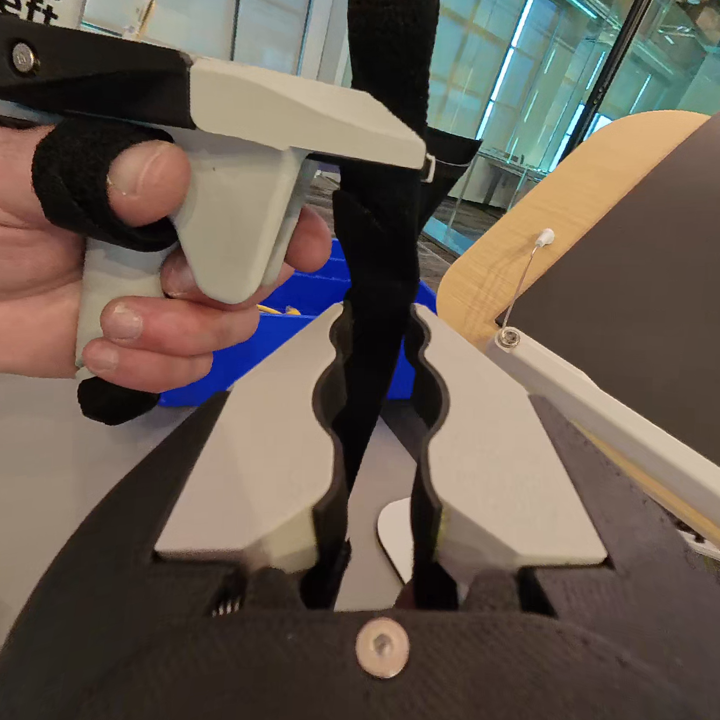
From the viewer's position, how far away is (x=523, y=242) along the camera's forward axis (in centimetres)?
28.0

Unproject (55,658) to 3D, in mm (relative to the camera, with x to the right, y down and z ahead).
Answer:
(-36, 36, 55)

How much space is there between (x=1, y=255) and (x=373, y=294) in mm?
116

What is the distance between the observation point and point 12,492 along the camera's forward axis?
27.6 cm

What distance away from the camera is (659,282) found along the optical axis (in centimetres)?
23.1

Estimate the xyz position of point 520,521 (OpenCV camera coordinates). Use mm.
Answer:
(26, 25, 67)

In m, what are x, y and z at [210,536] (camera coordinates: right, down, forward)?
(-0.022, 0.026, 0.067)

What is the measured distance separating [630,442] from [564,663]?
6.72 inches

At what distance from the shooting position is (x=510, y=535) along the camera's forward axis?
66mm

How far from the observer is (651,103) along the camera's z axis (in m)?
4.734

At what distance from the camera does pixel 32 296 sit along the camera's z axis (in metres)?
0.159

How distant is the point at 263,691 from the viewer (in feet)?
0.156

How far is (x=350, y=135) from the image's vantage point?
101mm

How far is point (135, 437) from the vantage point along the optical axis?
33.5 centimetres

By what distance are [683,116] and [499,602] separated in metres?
0.369
